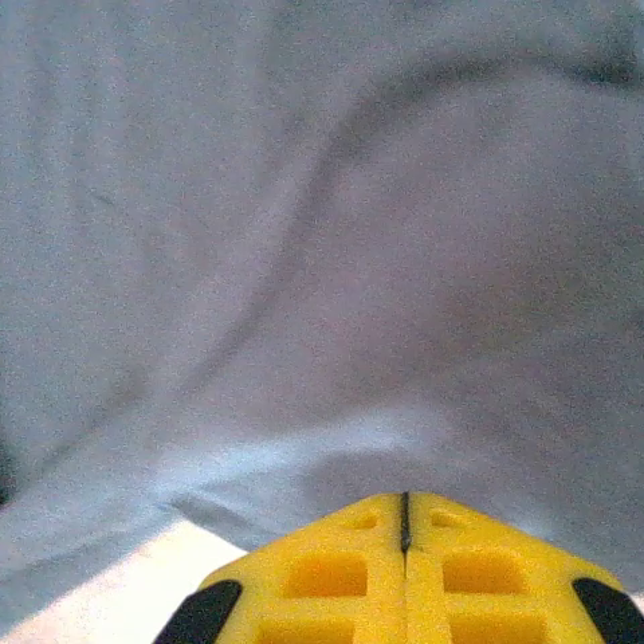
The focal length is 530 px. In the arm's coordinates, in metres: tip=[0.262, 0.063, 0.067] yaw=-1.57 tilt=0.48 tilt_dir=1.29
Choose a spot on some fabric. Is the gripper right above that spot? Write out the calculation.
Fabric: at (317, 255)
Going straight down, the gripper lands at: (501, 387)
Gap right in the image ~ -0.058 m
Gap up in the image ~ 0.032 m
Image right, in the arm's axes = (cos(yaw), sin(yaw)) = (cos(-1.57), sin(-1.57)) = (0.001, -1.000)
Image up, in the arm's axes = (-sin(yaw), cos(yaw)) = (1.000, 0.001)
Move = gap right * image right + gap up * image up = -0.058 * (0.001, -1.000) + 0.032 * (1.000, 0.001) = (0.032, 0.058) m
Target = tip + move = (0.262, 0.063) + (0.032, 0.058) = (0.294, 0.121) m
Distance to move = sqrt(0.032**2 + 0.058**2) = 0.066 m
Lined up (within 0.02 m)? 0.066 >= 0.02, so no
